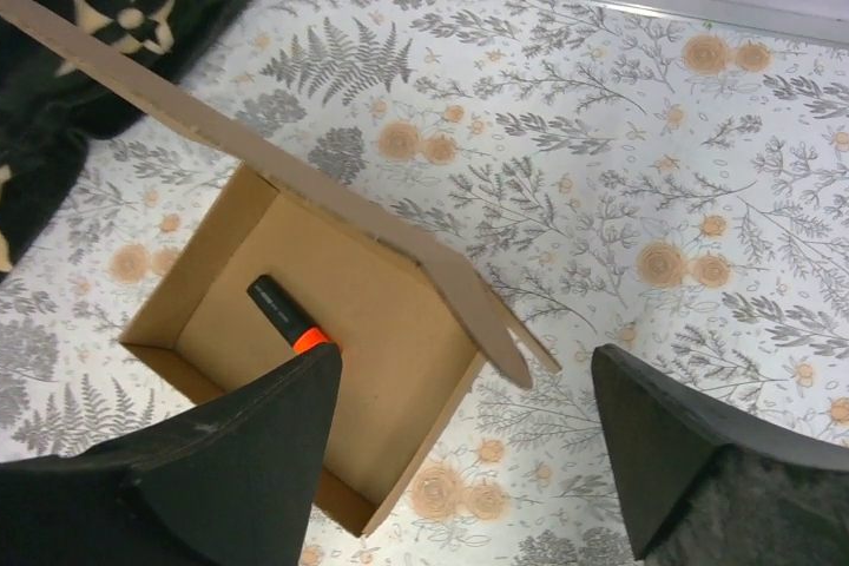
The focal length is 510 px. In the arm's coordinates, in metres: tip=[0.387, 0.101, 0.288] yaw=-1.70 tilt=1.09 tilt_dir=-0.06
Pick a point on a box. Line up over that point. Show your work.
Box: pixel (392, 291)
Where the gripper would land: (514, 382)
Gap right in the image: about -0.106 m
Gap up in the image: about 0.080 m
Image right, in the arm's axes = (cos(yaw), sin(yaw)) = (cos(-1.70), sin(-1.70)) = (-0.129, -0.992)
Image up, in the arm's axes = (-sin(yaw), cos(yaw)) = (0.992, -0.129)
Move = gap right * image right + gap up * image up = -0.106 * (-0.129, -0.992) + 0.080 * (0.992, -0.129) = (0.093, 0.095) m
New position = tip + move = (0.387, 0.101) + (0.093, 0.095) = (0.480, 0.196) m
Distance to move = sqrt(0.093^2 + 0.095^2) = 0.133 m
Lined up before the move (within 0.02 m)? 0.133 >= 0.02, so no
